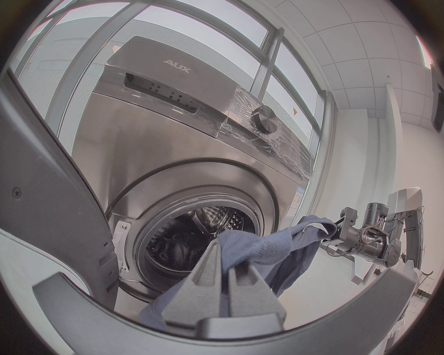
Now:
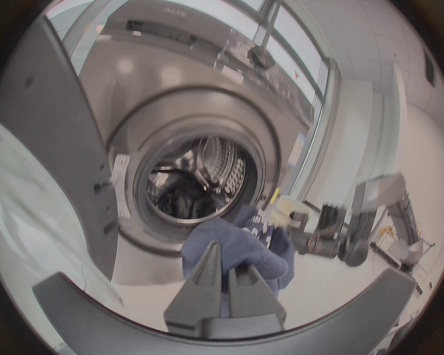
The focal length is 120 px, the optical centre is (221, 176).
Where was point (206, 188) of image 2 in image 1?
[204, 231]
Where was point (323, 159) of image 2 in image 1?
[321, 192]
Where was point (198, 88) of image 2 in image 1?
[201, 161]
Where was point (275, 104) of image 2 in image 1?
[275, 167]
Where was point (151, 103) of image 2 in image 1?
[153, 176]
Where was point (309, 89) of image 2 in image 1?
[307, 124]
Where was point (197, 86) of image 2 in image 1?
[199, 159]
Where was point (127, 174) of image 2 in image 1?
[128, 238]
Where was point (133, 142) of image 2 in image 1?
[134, 210]
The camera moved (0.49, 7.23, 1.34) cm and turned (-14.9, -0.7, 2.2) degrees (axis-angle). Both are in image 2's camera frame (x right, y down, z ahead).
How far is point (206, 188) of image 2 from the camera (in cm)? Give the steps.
Same point in image 1: (204, 231)
Lens distortion: small
Corrected for the turn = (204, 231) rotated by (14.9, 0.7, -2.2) degrees = (208, 197)
Parallax in y = 197 - 188 = 9 px, too small to triangulate
Depth by eye ≈ 60.3 cm
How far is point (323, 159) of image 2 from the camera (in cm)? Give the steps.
Same point in image 1: (321, 192)
Lens distortion: too large to triangulate
Depth by eye ≈ 182.6 cm
